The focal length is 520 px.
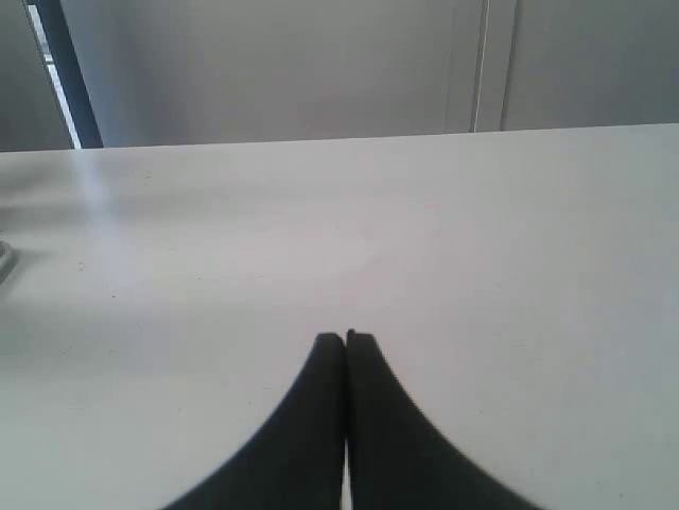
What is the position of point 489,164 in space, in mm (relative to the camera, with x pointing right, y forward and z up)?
(192, 661, 85)

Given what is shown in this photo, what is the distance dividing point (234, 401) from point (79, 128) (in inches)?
34.27

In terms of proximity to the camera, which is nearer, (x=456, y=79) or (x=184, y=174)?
(x=184, y=174)

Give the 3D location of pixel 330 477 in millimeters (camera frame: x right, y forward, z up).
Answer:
(-1, 67, -31)

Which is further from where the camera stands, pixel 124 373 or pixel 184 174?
pixel 184 174

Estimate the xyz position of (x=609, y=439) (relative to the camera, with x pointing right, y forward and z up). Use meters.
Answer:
(0.155, 0.302, -0.119)

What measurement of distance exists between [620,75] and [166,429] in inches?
43.94

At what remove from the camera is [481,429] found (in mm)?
310

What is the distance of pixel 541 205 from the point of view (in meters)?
0.56

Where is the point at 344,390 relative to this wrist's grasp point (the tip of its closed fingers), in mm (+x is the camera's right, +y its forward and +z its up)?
(-1, -28, 4)

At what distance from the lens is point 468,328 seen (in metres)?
0.39

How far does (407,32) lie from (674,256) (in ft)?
2.34

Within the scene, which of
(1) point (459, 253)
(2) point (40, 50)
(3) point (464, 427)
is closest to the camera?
(3) point (464, 427)

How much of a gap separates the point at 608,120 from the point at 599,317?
883mm

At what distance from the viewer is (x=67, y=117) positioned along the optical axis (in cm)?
100.7

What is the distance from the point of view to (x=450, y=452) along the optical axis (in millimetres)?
73

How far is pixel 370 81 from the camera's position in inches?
42.23

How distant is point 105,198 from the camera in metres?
0.61

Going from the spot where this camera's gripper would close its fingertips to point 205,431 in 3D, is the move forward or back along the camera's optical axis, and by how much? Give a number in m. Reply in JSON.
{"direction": "forward", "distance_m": 0.197}

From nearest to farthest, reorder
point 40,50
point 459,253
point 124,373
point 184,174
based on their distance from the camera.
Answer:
point 124,373, point 459,253, point 184,174, point 40,50

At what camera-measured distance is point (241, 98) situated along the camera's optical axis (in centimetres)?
108.1

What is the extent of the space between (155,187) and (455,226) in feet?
1.18

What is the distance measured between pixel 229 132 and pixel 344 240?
69.3cm

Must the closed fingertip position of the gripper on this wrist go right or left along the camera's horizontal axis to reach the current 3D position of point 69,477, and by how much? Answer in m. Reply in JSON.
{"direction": "left", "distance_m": 0.150}

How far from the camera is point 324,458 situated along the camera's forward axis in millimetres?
71

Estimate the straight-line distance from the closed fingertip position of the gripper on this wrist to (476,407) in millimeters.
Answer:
234

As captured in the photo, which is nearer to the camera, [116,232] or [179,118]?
[116,232]
